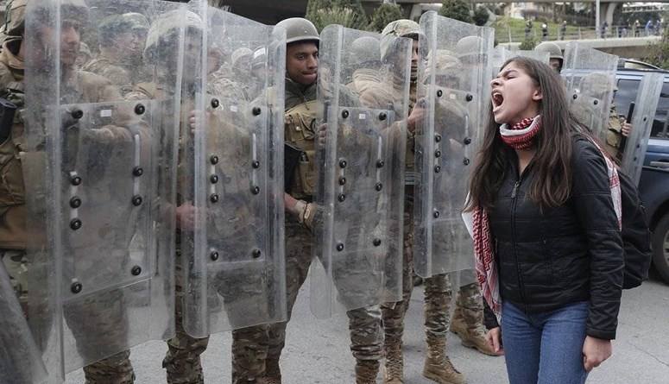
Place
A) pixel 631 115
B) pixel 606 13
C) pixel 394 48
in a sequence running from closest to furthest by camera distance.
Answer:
1. pixel 394 48
2. pixel 631 115
3. pixel 606 13

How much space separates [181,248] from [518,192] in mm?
1294

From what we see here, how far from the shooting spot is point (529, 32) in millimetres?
37031

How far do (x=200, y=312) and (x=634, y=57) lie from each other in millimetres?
36006

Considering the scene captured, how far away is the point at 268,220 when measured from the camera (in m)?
2.97

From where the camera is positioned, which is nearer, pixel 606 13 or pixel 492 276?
pixel 492 276

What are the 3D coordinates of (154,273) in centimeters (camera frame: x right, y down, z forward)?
(-67, 30, 267)

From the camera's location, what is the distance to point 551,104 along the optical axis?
2.36m

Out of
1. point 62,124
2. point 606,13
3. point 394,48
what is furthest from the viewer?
point 606,13

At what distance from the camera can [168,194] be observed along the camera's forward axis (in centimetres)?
270

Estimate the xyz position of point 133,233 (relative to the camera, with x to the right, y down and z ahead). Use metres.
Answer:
(-0.72, 0.15, 2.58)

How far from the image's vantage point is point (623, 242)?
234 cm

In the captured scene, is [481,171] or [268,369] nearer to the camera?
[481,171]

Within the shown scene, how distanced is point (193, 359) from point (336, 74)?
134 centimetres

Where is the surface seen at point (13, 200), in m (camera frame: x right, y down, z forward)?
(-1.14, 0.03, 2.55)

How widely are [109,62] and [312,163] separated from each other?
44.0 inches

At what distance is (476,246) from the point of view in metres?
2.63

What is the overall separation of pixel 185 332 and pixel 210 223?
50 centimetres

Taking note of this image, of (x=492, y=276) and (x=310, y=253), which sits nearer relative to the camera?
(x=492, y=276)

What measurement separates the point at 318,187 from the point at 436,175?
72 cm

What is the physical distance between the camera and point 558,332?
2301 mm

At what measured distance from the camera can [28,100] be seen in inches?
89.5

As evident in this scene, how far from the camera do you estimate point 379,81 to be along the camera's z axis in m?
3.32
